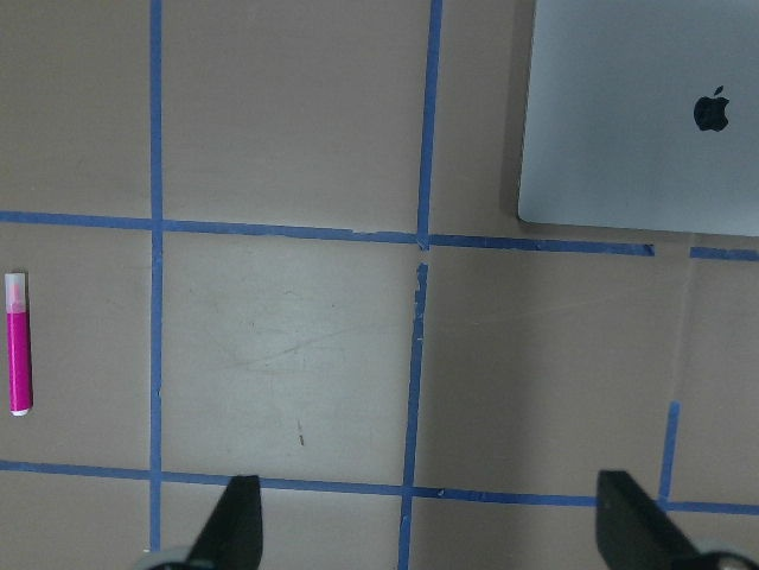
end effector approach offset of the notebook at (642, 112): 0.32 meters
